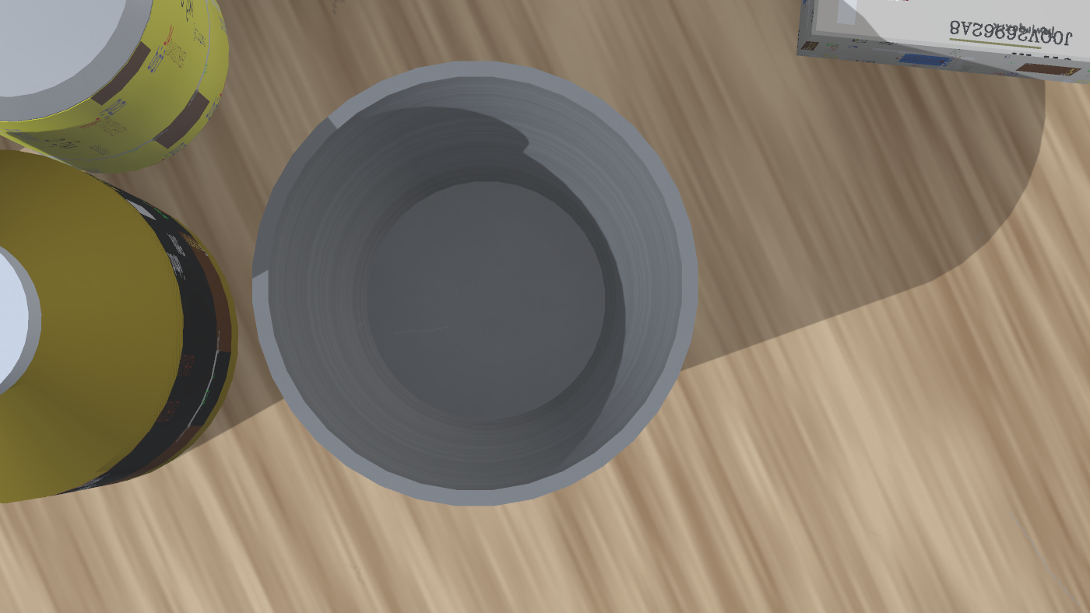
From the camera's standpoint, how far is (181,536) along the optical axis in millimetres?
669

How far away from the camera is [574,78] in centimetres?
67.2

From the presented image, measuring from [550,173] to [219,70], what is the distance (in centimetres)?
7.6

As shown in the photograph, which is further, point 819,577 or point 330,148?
point 819,577

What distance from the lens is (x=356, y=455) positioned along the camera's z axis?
565mm

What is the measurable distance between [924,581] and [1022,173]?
0.307ft

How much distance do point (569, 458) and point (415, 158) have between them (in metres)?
0.09

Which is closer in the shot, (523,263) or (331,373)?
(331,373)

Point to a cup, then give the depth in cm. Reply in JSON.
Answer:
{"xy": [475, 283], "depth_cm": 66.7}

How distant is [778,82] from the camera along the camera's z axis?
67.2cm

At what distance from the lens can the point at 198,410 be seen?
62.8cm

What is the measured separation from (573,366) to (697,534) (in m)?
0.05

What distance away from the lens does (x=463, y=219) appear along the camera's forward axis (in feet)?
2.19

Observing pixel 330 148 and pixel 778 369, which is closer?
pixel 330 148

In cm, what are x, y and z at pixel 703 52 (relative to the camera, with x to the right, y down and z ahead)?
(3.5, -5.7, 67.2)

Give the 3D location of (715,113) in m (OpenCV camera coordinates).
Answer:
(0.038, -0.043, 0.672)

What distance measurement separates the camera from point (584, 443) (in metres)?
0.58

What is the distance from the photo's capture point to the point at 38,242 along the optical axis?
0.53 m
